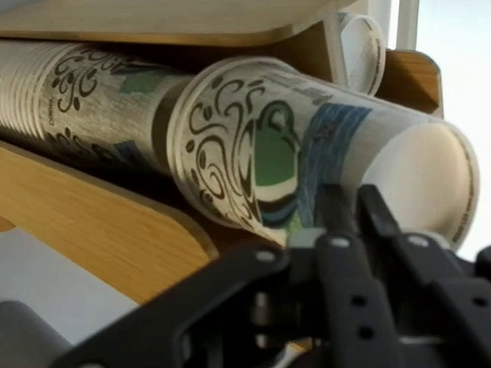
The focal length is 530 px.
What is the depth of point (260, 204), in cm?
20.0
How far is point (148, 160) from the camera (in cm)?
27.7
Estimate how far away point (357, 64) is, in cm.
33.8
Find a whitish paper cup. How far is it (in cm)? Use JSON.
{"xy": [277, 134], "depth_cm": 19.4}
